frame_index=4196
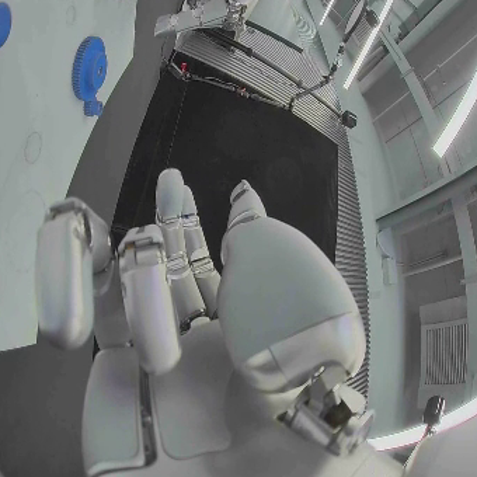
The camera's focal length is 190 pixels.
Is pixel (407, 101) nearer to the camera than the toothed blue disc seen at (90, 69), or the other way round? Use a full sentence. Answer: Of the toothed blue disc seen at (90, 69) and pixel (407, 101), nearest the camera position is the toothed blue disc seen at (90, 69).
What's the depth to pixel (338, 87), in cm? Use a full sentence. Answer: From the viewpoint of this photo, pixel (338, 87) is 202.1 centimeters away.
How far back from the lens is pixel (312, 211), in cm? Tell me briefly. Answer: From the lens, pixel (312, 211) is about 116.3 centimeters away.
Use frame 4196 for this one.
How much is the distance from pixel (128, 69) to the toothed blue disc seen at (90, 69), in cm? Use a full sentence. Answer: The toothed blue disc seen at (90, 69) lies at a distance from pixel (128, 69) of about 19.5 centimeters.
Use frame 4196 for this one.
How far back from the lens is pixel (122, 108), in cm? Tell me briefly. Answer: Pixel (122, 108) has a depth from the camera of 32.3 centimeters.
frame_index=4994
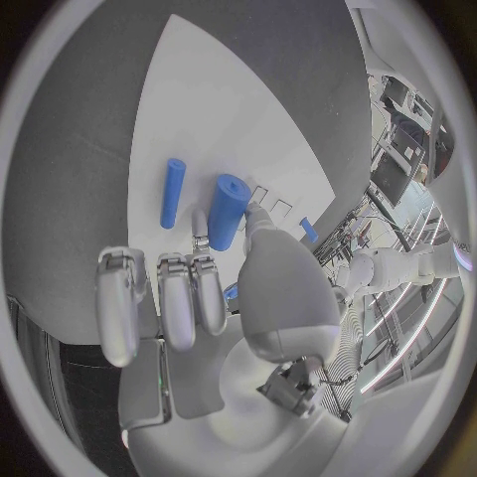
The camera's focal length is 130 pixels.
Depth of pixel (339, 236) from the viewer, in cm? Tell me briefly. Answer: Pixel (339, 236) appears at a camera distance of 63.1 centimeters.
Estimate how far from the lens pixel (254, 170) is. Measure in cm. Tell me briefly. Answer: Pixel (254, 170) has a depth from the camera of 13.6 centimeters.
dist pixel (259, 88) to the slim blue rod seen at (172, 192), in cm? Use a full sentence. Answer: A straight line from pixel (259, 88) to the slim blue rod seen at (172, 192) would be 9.8 centimeters long.
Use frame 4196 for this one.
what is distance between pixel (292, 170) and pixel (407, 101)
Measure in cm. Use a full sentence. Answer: Taking depth into account, pixel (292, 170) and pixel (407, 101) are 240.0 centimeters apart.
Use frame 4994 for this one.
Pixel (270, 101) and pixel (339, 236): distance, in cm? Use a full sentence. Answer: Measured point to point, pixel (270, 101) and pixel (339, 236) are 78.9 centimeters apart.
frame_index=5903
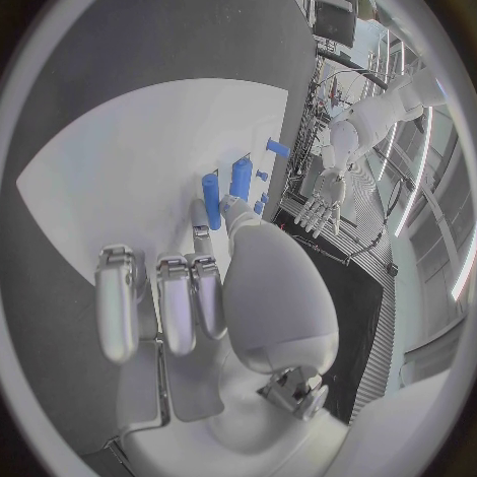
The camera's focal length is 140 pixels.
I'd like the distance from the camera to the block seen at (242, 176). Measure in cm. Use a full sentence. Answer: The block seen at (242, 176) is at a depth of 14.9 centimeters.
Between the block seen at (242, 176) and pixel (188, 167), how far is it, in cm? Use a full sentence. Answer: The block seen at (242, 176) lies at a distance from pixel (188, 167) of about 6.3 centimeters.
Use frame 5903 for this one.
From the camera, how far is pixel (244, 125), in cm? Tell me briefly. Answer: The camera depth at pixel (244, 125) is 15.3 centimeters.
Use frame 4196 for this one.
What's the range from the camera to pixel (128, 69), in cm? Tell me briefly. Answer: The camera sees pixel (128, 69) at a depth of 27.7 centimeters.
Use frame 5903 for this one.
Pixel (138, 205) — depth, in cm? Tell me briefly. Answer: Pixel (138, 205) appears at a camera distance of 8.2 centimeters.
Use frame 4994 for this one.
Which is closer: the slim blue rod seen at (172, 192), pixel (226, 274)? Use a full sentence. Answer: Of the two, the slim blue rod seen at (172, 192) and pixel (226, 274), the one nearest the camera is the slim blue rod seen at (172, 192).
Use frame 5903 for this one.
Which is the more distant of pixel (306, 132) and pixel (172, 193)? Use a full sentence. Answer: Of pixel (306, 132) and pixel (172, 193), the camera is farther from pixel (306, 132).
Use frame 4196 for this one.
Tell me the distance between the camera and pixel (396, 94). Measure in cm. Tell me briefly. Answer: The range from the camera to pixel (396, 94) is 184.3 centimeters.
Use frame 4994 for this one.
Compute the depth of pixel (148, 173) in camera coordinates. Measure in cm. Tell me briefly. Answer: The picture puts pixel (148, 173) at a depth of 9.0 centimeters.
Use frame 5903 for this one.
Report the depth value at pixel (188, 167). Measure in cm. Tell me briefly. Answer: The z-distance from the camera to pixel (188, 167) is 11.0 centimeters.
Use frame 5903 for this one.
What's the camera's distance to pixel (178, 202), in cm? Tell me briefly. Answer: Pixel (178, 202) appears at a camera distance of 11.8 centimeters.
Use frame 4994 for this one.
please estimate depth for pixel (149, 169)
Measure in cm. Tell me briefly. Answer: The z-distance from the camera to pixel (149, 169) is 8.8 centimeters.
